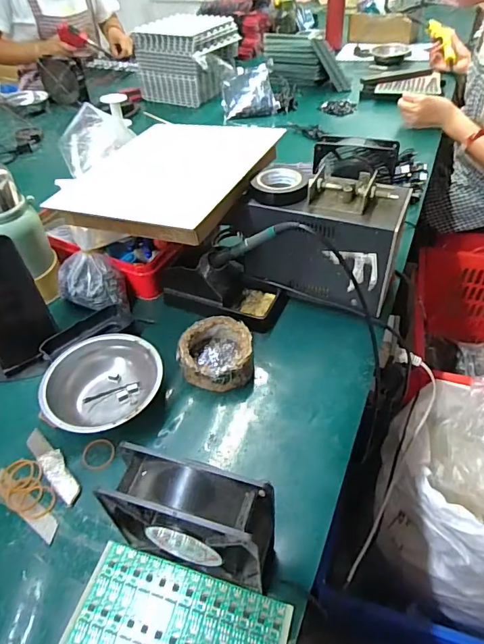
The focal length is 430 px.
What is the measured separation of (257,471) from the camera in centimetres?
42.7

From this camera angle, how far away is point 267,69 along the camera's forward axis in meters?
1.150

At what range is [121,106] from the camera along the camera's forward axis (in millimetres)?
1140

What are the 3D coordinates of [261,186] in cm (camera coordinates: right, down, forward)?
(2.4, -16.1, 51.2)

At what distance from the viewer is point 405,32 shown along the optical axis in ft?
5.177

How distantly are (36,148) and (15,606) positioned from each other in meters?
0.963

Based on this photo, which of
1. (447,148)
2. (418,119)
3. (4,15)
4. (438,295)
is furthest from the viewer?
(4,15)

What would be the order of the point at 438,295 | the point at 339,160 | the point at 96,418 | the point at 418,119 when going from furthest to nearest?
the point at 438,295 → the point at 418,119 → the point at 339,160 → the point at 96,418

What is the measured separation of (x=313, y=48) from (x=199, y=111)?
0.361 m

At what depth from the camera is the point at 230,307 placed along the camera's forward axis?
57.9 cm

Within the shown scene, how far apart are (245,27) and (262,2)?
818 mm

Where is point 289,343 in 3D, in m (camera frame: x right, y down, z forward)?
(0.060, 0.027, 0.544)

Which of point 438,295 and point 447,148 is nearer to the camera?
point 447,148

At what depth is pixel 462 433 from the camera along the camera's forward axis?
0.764 m

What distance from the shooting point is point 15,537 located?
1.269ft

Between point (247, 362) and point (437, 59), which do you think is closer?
point (247, 362)

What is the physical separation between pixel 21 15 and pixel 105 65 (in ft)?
1.059

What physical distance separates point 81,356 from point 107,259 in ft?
0.492

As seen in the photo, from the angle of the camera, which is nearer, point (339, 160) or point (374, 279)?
point (374, 279)

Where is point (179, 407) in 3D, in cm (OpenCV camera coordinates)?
(-7.0, 9.5, 48.1)

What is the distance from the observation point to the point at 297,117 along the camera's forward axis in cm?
114.9

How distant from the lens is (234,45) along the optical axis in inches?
51.26

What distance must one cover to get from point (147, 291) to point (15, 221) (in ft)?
0.602
